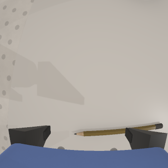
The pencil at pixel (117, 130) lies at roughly 18.6 centimeters from the camera.
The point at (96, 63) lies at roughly 18.9 centimeters from the camera.
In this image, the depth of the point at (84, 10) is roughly 18.5 centimeters.
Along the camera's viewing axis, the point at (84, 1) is 18.4 centimeters out.
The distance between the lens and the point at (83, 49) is 18.9 centimeters.
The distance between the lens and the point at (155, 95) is 18.8 centimeters.
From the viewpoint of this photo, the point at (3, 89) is 19.8 centimeters away.
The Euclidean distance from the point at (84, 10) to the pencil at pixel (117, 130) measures 19.4 centimeters.
